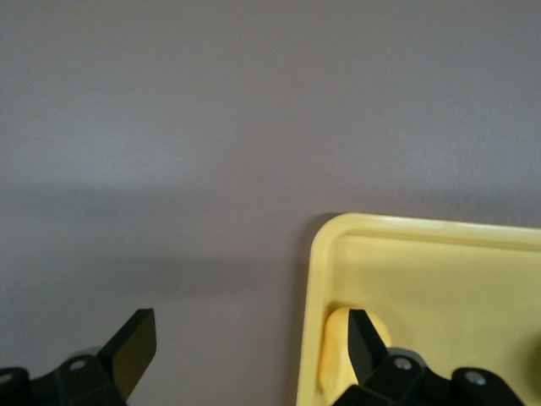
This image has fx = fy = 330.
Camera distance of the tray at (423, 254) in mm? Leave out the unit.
308
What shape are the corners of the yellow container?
The corner that can be seen is rounded.
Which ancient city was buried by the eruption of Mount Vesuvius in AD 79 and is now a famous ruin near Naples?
Pompeii
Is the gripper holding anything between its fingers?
No, the fingers are apart with nothing held between them.
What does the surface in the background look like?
It is a plain, smooth grey surface with a faint sheen.
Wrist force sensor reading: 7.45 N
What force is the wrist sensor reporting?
7.45 N
